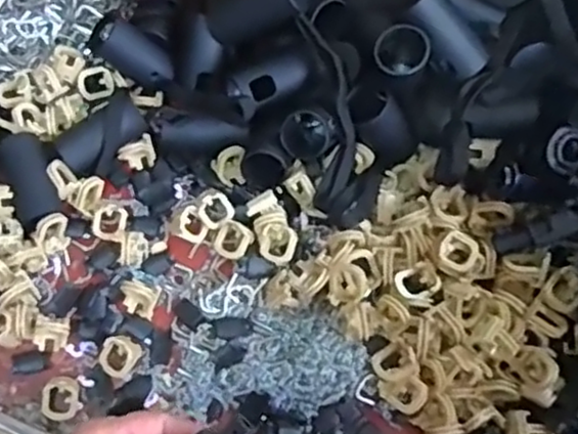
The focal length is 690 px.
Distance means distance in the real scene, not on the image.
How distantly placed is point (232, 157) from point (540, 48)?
0.644 ft

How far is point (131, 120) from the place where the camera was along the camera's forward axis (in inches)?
17.83

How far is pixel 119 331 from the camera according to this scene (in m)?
0.430

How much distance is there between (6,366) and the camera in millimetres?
407

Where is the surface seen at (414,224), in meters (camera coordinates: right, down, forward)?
(0.076, 0.005, 0.457)

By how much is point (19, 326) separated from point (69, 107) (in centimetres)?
15.7

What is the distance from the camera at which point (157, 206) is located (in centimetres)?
46.6

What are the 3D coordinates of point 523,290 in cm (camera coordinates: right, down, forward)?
(13.9, 4.5, 45.4)

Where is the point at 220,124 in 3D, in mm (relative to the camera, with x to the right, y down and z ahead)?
(-48, -63, 469)

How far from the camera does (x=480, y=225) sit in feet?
1.513

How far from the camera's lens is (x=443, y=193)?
47.0 centimetres

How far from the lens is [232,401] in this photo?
0.421m

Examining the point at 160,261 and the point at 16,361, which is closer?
the point at 16,361

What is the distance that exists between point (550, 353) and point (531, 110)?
0.149 metres

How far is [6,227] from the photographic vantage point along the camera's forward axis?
1.389ft

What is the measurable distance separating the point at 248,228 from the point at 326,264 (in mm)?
57

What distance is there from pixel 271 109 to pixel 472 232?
15.1cm

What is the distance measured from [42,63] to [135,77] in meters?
0.067

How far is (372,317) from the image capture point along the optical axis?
1.458ft
